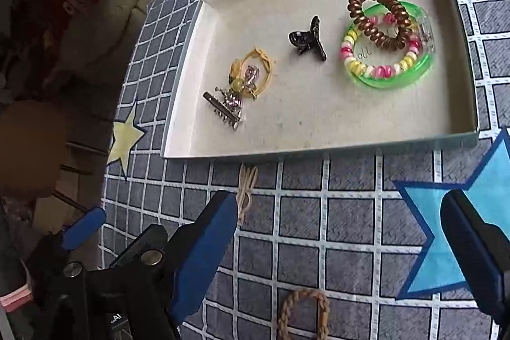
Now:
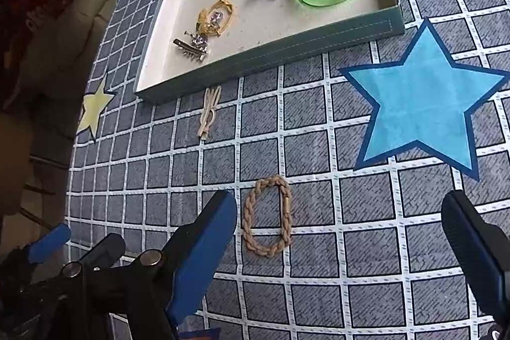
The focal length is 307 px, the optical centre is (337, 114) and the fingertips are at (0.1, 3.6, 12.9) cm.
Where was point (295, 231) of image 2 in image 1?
[330, 339]
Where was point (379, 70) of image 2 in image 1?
[440, 192]
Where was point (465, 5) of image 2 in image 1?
out of view
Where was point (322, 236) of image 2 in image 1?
out of view
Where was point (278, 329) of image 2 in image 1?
out of view
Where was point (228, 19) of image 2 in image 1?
[265, 78]
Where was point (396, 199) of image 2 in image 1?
[432, 333]
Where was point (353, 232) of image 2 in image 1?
out of view
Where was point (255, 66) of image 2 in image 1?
[296, 155]
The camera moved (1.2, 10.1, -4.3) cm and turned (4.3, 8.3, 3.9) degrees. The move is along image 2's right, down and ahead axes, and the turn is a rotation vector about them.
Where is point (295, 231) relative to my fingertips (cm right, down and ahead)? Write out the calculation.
In image 1: (330, 339)
Lens distortion: too large to triangulate
Estimated depth ≈ 21.6 cm
Right of the camera ≈ -3.2 cm
Down from the camera ≈ 8.7 cm
From the fingertips = (right, down, depth) - fingertips = (-3.2, 8.7, 21.6) - (0.1, 3.6, 12.9) = (-3.3, 5.1, 8.7) cm
Between the fingers? no
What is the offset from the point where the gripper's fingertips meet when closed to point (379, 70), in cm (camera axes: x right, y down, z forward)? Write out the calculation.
In image 1: (440, 192)
Lens distortion: small
With the camera's turn undone = (440, 192) rotated by (-4.3, -8.3, -3.9) degrees = (400, 208)
Disparity in y = 208 - 70 = 138 px
Pixels from centre = 208 - 114 = 94 px
Depth = (focal length * move down - pixels from centre * move ahead) / disparity = (307 * 10.1 - 94 * (-4.3)) / 138 = (3100.7 - (-404.2)) / 138 = 3504.9 / 138 = 25.4 cm
Right of the camera = (x - centre x) * depth / focal length = (379 - 337) * 25.4 / 307 = 3.5 cm
Down from the camera = (y - centre y) * depth / focal length = (70 - 114) * 25.4 / 307 = -3.6 cm
From the fingertips = (right, down, depth) - fingertips = (3.5, -3.6, 25.4) - (0.1, 3.6, 12.9) = (3.4, -7.2, 12.5) cm
Between the fingers? no
